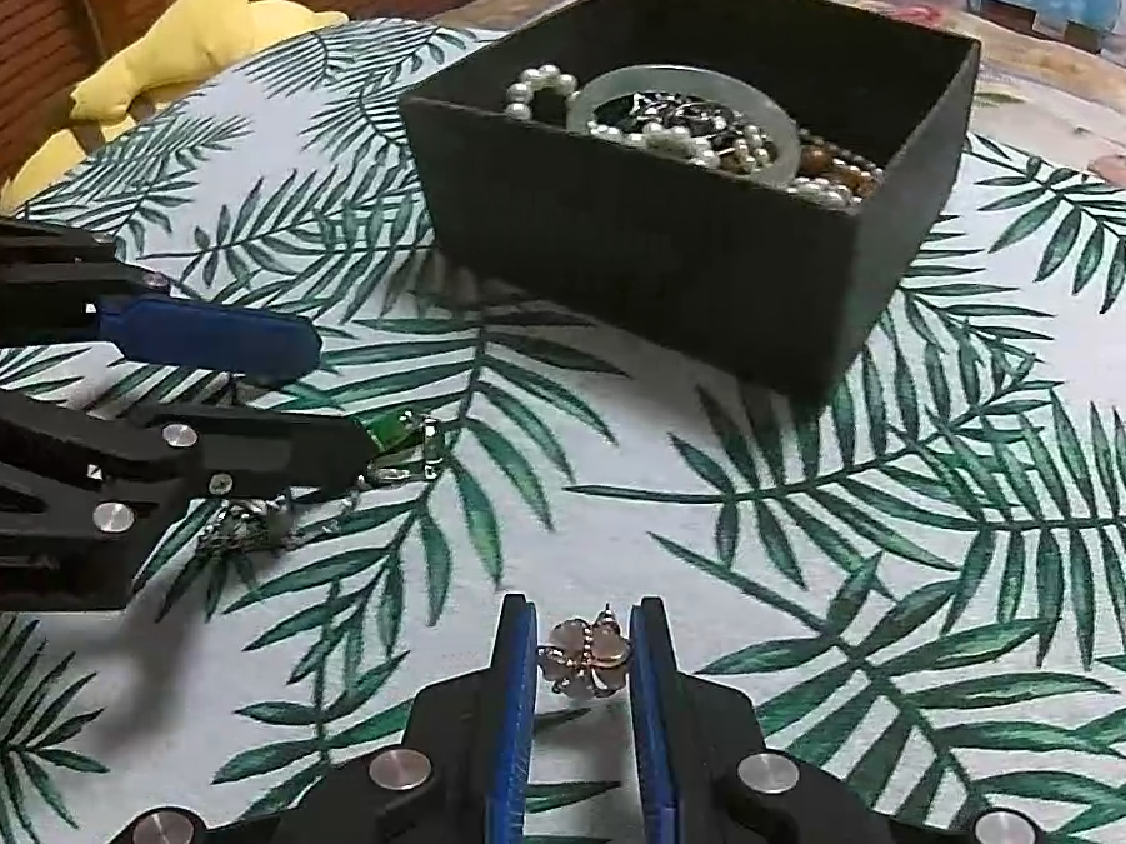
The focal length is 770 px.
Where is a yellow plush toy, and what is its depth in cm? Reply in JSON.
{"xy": [188, 54], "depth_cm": 58.3}
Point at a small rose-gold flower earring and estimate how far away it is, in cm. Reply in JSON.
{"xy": [584, 654], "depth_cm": 12.7}
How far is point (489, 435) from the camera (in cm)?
18.4
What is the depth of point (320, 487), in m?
0.171
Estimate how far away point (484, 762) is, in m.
0.084
